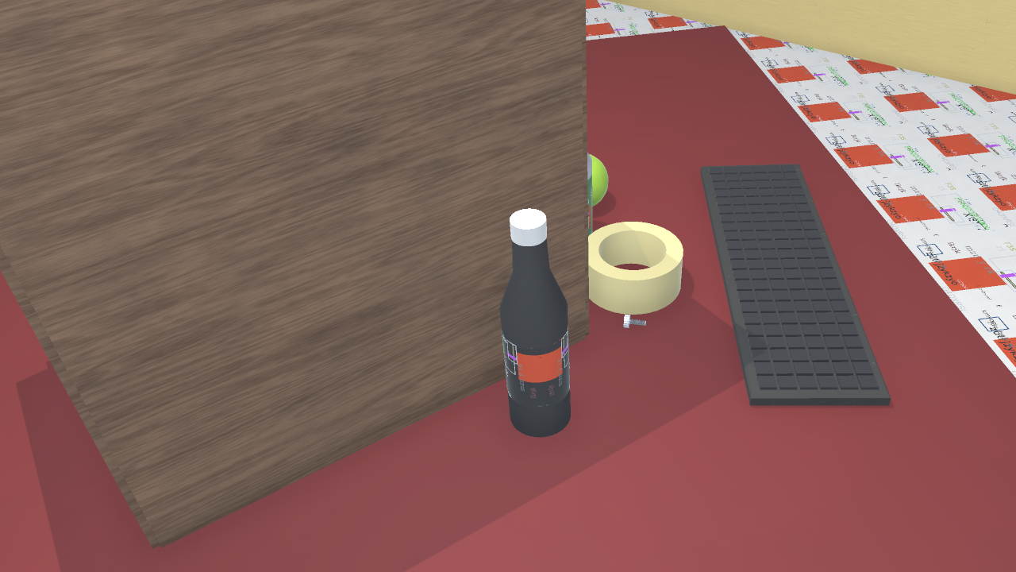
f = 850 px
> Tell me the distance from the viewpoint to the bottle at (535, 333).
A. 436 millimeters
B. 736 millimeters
B
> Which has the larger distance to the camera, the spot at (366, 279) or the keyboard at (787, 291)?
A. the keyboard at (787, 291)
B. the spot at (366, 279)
A
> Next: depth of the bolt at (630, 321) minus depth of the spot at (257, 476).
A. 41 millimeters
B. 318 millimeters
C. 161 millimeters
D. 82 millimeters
C
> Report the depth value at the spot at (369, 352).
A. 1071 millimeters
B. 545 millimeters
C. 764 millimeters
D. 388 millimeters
C
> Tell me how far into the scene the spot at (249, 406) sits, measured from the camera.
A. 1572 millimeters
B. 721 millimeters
B
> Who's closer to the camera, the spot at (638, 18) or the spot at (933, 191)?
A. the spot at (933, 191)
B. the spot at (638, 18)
A
